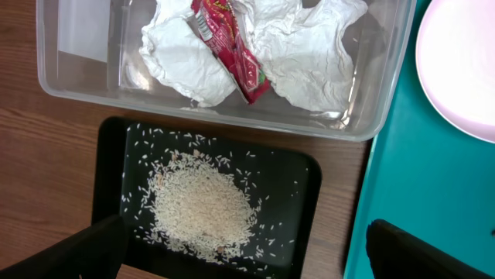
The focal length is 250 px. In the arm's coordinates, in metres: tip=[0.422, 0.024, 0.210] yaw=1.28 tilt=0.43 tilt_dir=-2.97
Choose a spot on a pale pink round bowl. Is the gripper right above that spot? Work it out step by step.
Pale pink round bowl: pixel (456, 35)
Going straight down, the gripper lands at: (282, 155)
Gap right in the image ≈ 0.169 m
Gap up in the image ≈ 0.128 m
Image right, in the arm's axes = (cos(yaw), sin(yaw)) = (cos(1.28), sin(1.28)) = (0.287, 0.958)
Image up, in the arm's axes = (-sin(yaw), cos(yaw)) = (-0.958, 0.287)
Move = gap right × image right + gap up × image up = 0.169 × (0.287, 0.958) + 0.128 × (-0.958, 0.287) = (-0.074, 0.199) m
Target = tip + move = (0.422, 0.024) + (-0.074, 0.199) = (0.348, 0.223) m
Distance to move = √((-0.074)² + 0.199²) = 0.212 m
Lined up (within 0.02 m)? 0.212 ≥ 0.02, so no
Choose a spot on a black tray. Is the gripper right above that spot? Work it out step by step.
Black tray: pixel (284, 167)
Going straight down, the gripper lands at: (282, 155)
Gap right in the image ≈ 0.002 m
Gap up in the image ≈ -0.014 m
Image right, in the arm's axes = (cos(yaw), sin(yaw)) = (cos(1.28), sin(1.28)) = (0.287, 0.958)
Image up, in the arm's axes = (-sin(yaw), cos(yaw)) = (-0.958, 0.287)
Move = gap right × image right + gap up × image up = 0.002 × (0.287, 0.958) + (-0.014) × (-0.958, 0.287) = (0.014, -0.002) m
Target = tip + move = (0.422, 0.024) + (0.014, -0.002) = (0.436, 0.022) m
Distance to move = √(0.014² + (-0.002)²) = 0.014 m
Lined up (within 0.02 m)? 0.014 < 0.02, so yes
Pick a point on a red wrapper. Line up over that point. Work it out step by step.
Red wrapper: pixel (217, 22)
Going straight down, the gripper lands at: (282, 155)
Gap right in the image ≈ -0.070 m
Gap up in the image ≈ 0.145 m
Image right, in the arm's axes = (cos(yaw), sin(yaw)) = (cos(1.28), sin(1.28)) = (0.287, 0.958)
Image up, in the arm's axes = (-sin(yaw), cos(yaw)) = (-0.958, 0.287)
Move = gap right × image right + gap up × image up = -0.070 × (0.287, 0.958) + 0.145 × (-0.958, 0.287) = (-0.159, -0.025) m
Target = tip + move = (0.422, 0.024) + (-0.159, -0.025) = (0.263, -0.001) m
Distance to move = √((-0.159)² + (-0.025)²) = 0.161 m
Lined up before moving (within 0.02 m)? 0.161 ≥ 0.02, so no
